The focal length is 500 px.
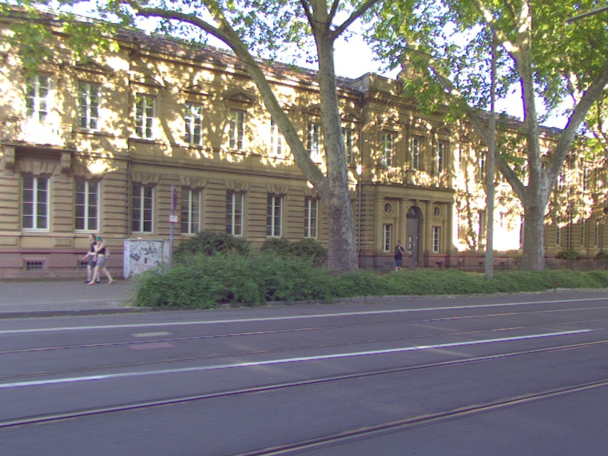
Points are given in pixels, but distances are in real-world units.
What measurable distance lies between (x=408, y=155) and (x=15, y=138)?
23010mm

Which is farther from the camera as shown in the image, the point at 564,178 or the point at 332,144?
the point at 564,178

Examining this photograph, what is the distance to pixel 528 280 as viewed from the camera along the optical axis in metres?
20.7

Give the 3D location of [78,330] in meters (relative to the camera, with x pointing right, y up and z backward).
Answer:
(-3.73, -1.63, -7.77)

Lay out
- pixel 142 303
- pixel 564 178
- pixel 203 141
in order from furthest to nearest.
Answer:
pixel 564 178
pixel 203 141
pixel 142 303

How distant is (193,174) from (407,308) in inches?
589

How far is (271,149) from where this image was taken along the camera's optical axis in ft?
90.7

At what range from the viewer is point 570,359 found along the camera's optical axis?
718cm

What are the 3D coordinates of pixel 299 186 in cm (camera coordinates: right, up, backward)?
(-34, 223, -2831)

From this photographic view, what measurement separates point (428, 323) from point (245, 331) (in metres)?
3.82

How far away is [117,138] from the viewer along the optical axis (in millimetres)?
21728

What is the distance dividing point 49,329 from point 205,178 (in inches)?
690

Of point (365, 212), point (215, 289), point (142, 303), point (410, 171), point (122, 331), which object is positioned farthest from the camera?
point (410, 171)

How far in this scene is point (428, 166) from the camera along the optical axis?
111 feet

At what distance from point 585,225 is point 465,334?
138 ft

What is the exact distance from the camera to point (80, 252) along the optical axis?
20.7m

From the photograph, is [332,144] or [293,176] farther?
[293,176]

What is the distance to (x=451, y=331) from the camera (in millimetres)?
9378

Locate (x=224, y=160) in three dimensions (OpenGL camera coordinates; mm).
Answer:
(-4142, 3384, -25611)

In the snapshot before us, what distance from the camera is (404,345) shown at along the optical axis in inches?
304

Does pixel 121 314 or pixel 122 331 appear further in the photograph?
pixel 121 314

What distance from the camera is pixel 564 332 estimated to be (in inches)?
376

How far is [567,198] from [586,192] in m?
2.58
